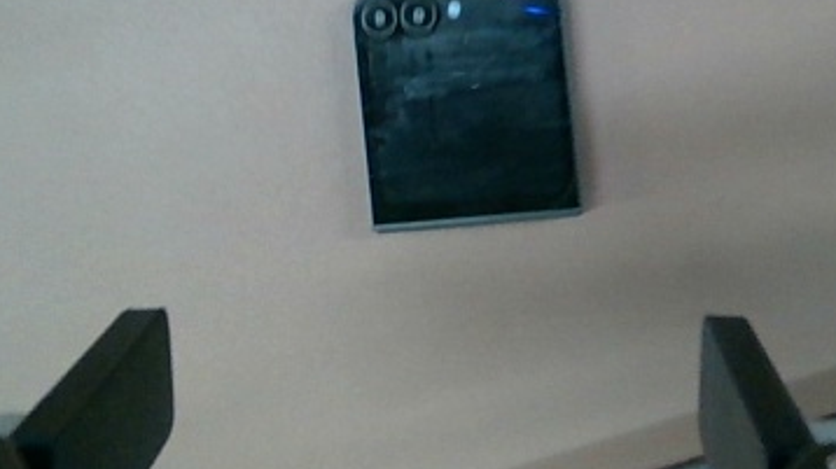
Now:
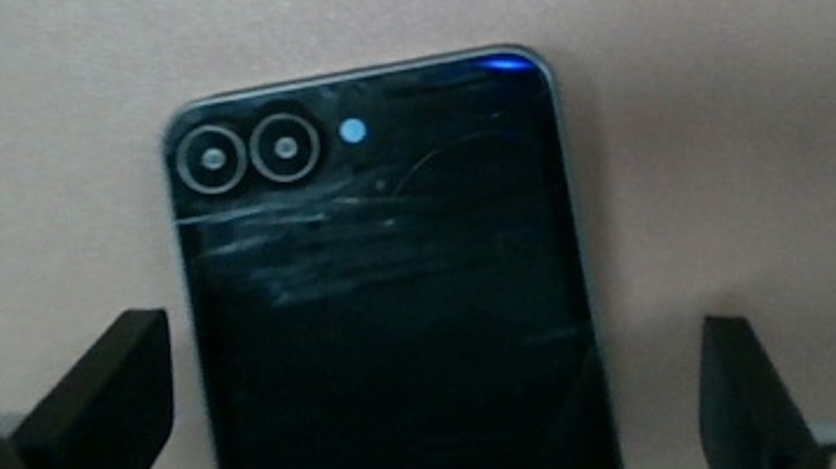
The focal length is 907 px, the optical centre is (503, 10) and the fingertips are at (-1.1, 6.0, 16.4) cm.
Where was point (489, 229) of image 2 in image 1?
[522, 65]
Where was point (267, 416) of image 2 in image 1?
[398, 154]
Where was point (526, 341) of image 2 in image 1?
[536, 125]
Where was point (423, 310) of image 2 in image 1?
[484, 105]
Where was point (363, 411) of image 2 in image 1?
[449, 155]
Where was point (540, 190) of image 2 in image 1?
[550, 47]
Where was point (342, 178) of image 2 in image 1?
[446, 33]
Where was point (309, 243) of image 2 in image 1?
[426, 66]
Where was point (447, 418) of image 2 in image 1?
[492, 160]
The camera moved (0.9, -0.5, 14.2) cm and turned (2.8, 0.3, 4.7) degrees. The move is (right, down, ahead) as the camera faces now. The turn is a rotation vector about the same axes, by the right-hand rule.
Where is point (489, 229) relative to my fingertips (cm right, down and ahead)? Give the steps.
In image 1: (522, 65)
Lens distortion: small
Corrected for the turn = (522, 65) rotated by (-2.8, -0.3, -4.7) degrees = (524, 108)
Disparity in y = 108 − 229 = -121 px
Pixels from centre = 108 − 10 = 98 px
Depth = (focal length × move down − pixels from centre × move ahead) ÷ disparity = (907 × (-0.5) − 98 × 14.2) ÷ (-121) = (-453.5 − 1391.6) ÷ (-121) = -1845.1 ÷ (-121) = 15.2 cm
Right of the camera = (x − centre x) × depth ÷ focal length = (489 − 503) × 15.2 ÷ 907 = -0.2 cm
Down from the camera = (y − centre y) × depth ÷ focal length = (229 − 10) × 15.2 ÷ 907 = 3.7 cm
From the fingertips = (right, down, depth) − fingertips = (-0.2, 3.7, 15.2) − (-1.1, 6.0, 16.4) = (0.9, -2.3, -1.2) cm
Would the fingertips close on that exact spot? no
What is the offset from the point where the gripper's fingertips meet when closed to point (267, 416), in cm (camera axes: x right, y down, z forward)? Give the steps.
In image 1: (398, 154)
Lens distortion: small
Corrected for the turn = (398, 154) rotated by (-2.8, -0.3, -4.7) degrees = (406, 208)
Disparity in y = 208 − 416 = -208 px
Pixels from centre = 208 − 10 = 198 px
Depth = (focal length × move down − pixels from centre × move ahead) ÷ disparity = (907 × (-0.5) − 198 × 14.2) ÷ (-208) = (-453.5 − 2811.6) ÷ (-208) = -3265.1 ÷ (-208) = 15.7 cm
Right of the camera = (x − centre x) × depth ÷ focal length = (267 − 503) × 15.7 ÷ 907 = -4.1 cm
Down from the camera = (y − centre y) × depth ÷ focal length = (416 − 10) × 15.7 ÷ 907 = 7.0 cm
From the fingertips = (right, down, depth) − fingertips = (-4.1, 7.0, 15.7) − (-1.1, 6.0, 16.4) = (-3.0, 1.0, -0.7) cm
Would the fingertips close on that exact spot? maybe
